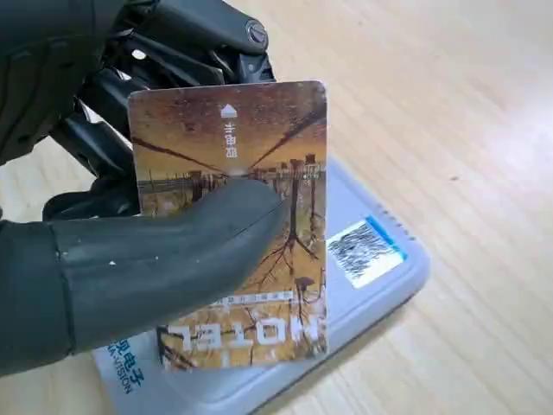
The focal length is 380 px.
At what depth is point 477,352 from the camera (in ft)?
0.50

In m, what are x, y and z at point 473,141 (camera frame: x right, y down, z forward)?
(0.108, -0.036, 0.217)

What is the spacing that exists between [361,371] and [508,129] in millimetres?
167

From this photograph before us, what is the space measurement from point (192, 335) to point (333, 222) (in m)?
0.07

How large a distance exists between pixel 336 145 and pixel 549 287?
11.3 centimetres

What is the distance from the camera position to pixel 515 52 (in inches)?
10.70

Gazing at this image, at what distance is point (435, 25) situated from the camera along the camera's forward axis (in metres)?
0.29

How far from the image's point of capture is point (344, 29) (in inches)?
10.80

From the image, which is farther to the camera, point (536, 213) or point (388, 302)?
point (536, 213)

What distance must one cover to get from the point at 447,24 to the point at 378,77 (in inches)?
3.59

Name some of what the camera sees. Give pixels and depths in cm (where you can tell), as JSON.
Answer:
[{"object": "grey card sensor", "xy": [380, 260], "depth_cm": 14.0}, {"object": "brown hotel card", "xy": [231, 143]}]

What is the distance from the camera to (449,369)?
0.480 feet

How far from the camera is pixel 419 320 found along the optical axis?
0.16 metres

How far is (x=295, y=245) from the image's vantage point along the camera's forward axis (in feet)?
0.37

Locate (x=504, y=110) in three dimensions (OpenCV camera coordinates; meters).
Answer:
(0.134, -0.058, 0.235)

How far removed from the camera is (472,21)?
0.962ft

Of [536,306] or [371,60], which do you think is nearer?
[536,306]

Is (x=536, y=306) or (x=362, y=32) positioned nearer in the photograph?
(x=536, y=306)
